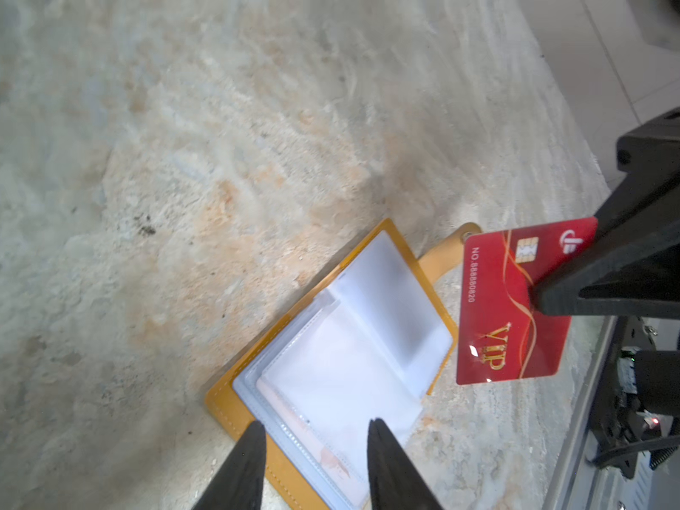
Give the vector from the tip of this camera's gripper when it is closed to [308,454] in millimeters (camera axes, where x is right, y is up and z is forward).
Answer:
(-7, -39, 48)

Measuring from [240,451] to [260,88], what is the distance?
0.192 metres

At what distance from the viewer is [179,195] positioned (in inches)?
5.66

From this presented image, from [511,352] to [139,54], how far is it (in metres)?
0.247

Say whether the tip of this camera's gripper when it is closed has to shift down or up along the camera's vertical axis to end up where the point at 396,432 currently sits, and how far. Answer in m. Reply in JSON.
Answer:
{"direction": "down", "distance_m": 0.042}

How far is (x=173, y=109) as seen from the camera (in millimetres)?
153

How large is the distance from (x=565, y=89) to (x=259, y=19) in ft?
1.823

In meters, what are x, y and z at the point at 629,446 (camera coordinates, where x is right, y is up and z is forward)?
(0.267, -0.166, 0.280)

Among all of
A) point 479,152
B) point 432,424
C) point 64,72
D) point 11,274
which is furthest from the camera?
point 479,152

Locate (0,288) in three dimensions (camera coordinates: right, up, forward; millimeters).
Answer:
(-134, -12, 99)

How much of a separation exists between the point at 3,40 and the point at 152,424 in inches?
6.86

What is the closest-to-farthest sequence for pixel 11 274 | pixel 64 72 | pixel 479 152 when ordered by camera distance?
pixel 11 274 → pixel 64 72 → pixel 479 152

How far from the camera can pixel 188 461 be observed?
0.387 ft

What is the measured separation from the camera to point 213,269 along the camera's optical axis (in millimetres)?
144

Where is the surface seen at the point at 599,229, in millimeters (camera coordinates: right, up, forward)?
(112, 10, 136)

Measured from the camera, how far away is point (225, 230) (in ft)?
0.501

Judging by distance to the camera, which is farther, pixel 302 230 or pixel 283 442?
pixel 302 230

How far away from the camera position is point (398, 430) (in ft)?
0.554

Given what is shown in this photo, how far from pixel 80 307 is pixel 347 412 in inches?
5.39

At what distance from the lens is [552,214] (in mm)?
374

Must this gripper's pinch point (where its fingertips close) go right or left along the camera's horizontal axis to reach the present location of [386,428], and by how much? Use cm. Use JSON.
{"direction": "right", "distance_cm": 2.3}

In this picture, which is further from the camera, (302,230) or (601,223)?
(302,230)

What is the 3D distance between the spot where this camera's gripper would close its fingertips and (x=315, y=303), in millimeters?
76

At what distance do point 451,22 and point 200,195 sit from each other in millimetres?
353

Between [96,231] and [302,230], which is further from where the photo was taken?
[302,230]

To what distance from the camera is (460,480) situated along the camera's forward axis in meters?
0.201

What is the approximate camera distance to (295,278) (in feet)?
0.551
